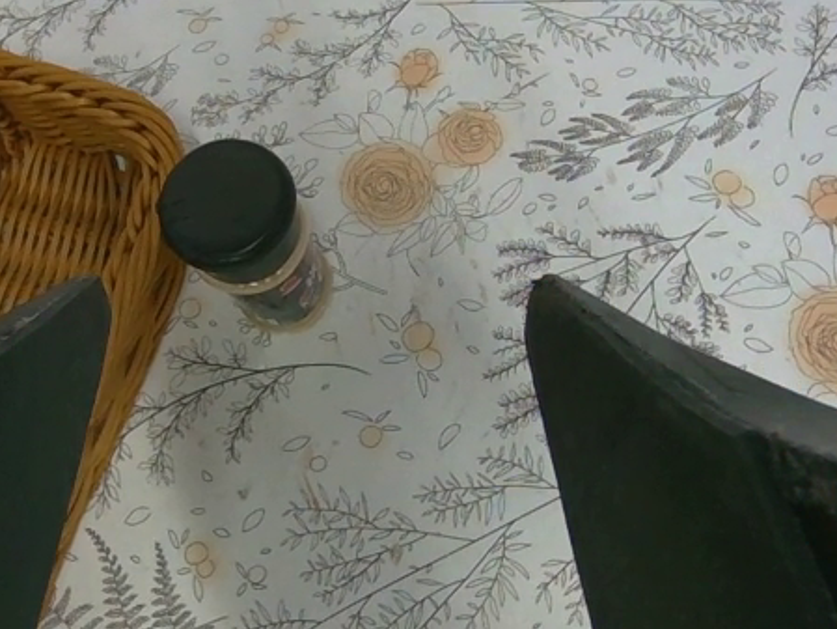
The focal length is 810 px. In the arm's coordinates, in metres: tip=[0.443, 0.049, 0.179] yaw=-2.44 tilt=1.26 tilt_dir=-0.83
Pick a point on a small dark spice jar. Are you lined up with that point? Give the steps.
Small dark spice jar: pixel (235, 228)
Going straight down, the gripper lands at: (383, 409)
Gap right in the image ≈ -0.032 m
Gap up in the image ≈ 0.039 m
Image right, in the arm's axes = (cos(yaw), sin(yaw)) = (cos(-2.44), sin(-2.44)) = (-0.764, -0.645)
Image up, in the arm's axes = (-sin(yaw), cos(yaw)) = (0.645, -0.764)
Move = gap right · image right + gap up · image up = -0.032 · (-0.764, -0.645) + 0.039 · (0.645, -0.764) = (0.050, -0.009) m
Target = tip + move = (0.443, 0.049) + (0.050, -0.009) = (0.493, 0.040) m
Length of the move = √(0.050² + (-0.009)²) = 0.051 m
Lined up (within 0.02 m)? 0.051 ≥ 0.02, so no
